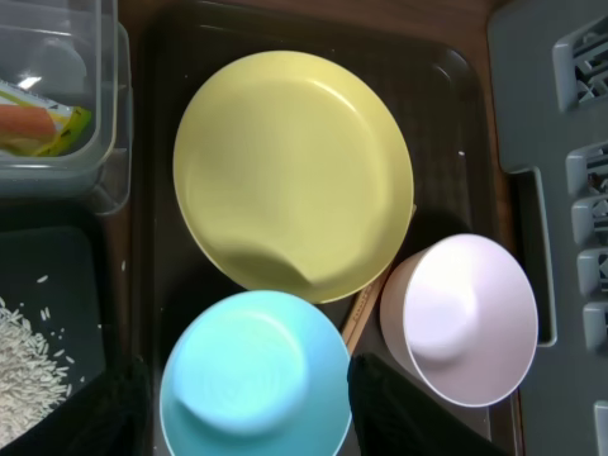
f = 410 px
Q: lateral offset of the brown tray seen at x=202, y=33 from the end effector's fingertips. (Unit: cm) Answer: left by 3.3 cm
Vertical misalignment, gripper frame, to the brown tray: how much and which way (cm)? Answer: up by 6.8 cm
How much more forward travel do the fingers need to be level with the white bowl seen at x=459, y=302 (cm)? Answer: approximately 20.5 cm
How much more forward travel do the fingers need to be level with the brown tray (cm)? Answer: approximately 26.9 cm
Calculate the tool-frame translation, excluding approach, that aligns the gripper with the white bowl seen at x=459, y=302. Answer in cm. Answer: right by 17.5 cm and down by 12.9 cm
